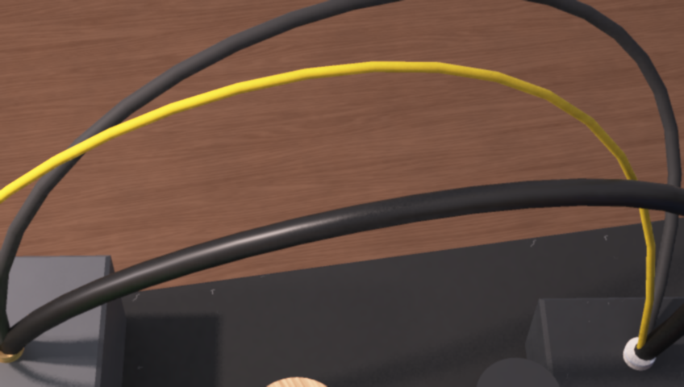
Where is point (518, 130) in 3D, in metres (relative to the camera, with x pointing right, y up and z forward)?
(0.214, 0.077, 1.597)

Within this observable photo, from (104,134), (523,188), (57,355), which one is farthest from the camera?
(57,355)

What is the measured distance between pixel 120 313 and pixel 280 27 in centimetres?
21.1

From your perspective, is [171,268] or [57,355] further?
[57,355]

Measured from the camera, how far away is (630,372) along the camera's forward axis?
59.7 centimetres

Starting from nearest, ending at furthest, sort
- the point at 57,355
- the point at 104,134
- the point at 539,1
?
the point at 104,134
the point at 539,1
the point at 57,355

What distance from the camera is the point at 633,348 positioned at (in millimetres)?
598

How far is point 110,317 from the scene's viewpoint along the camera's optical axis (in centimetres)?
60.7

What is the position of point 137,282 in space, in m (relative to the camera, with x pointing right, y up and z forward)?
(-0.079, -0.034, 0.507)

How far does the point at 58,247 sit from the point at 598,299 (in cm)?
98.0

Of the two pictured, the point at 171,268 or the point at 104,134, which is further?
the point at 171,268

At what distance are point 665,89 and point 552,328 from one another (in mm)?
121

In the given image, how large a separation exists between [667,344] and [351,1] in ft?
0.712

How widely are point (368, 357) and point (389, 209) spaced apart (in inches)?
7.64

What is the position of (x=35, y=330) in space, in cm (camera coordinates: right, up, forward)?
(-12.7, -5.7, 54.4)

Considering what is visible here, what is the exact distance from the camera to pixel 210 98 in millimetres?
418

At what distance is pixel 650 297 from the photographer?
0.563m

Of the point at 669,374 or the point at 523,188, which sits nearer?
the point at 523,188

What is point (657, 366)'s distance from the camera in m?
0.599

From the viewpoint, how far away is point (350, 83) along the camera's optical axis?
5.350 feet

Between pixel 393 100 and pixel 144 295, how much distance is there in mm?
975

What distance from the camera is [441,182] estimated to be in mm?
1552

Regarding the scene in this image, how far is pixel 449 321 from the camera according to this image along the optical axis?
2.189 feet
